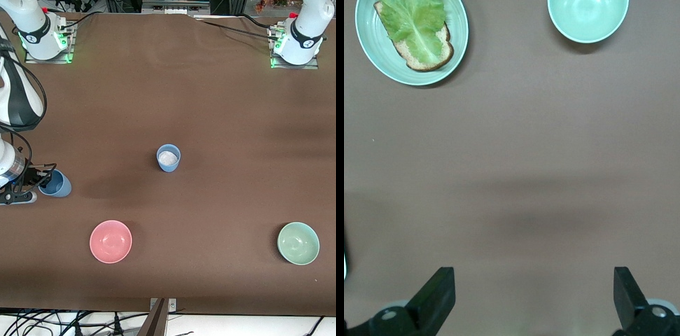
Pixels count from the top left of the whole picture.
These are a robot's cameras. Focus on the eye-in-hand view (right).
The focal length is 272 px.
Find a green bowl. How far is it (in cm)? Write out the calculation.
Location: (588, 17)
Endpoints: (552, 21), (622, 21)
Size in the image = 622 - 552 = 70 px
Actual size ≈ 12.0 cm
Distance from the camera = focal length × actual size / size in the image = 272 × 12.0 / 70 = 46.6 cm
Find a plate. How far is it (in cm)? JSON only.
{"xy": [368, 42], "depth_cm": 49.4}
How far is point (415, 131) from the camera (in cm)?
54.3
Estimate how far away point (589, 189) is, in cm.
56.9
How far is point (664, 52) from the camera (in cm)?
51.2
